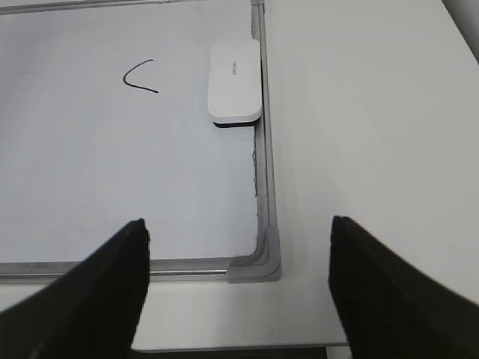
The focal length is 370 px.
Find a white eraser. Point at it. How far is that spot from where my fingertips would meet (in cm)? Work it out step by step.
Where the fingertips would meet: pixel (237, 242), depth ~ 12.1 cm
White eraser: pixel (235, 90), depth ~ 43.5 cm
Ahead = object depth - fingertip depth = 43.5 - 12.1 = 31.4 cm
Right of the fingertips ~ -0.6 cm
Down from the fingertips ~ -11.5 cm
Total distance = sqrt(ahead**2 + right**2 + down**2) = sqrt(31.4**2 + (-0.6)**2 + (-11.5)**2) = 33.4 cm
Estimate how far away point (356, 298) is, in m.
0.096
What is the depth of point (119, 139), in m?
0.425
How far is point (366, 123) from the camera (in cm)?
42.3
